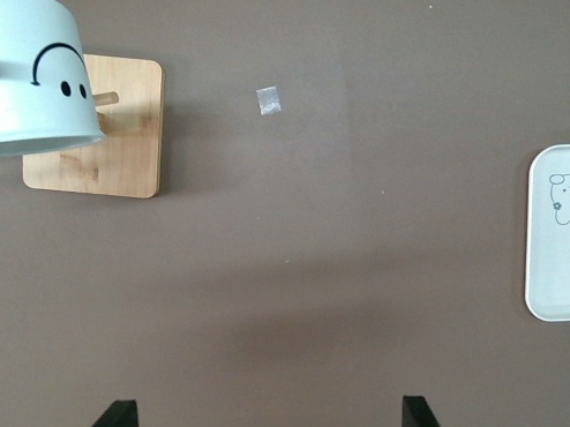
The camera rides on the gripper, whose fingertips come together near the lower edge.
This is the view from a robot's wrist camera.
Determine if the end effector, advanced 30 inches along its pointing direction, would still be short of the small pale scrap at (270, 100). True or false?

False

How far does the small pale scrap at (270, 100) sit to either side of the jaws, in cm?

2.7 centimetres to the left

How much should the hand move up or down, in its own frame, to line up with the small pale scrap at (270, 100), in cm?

19.4 centimetres up

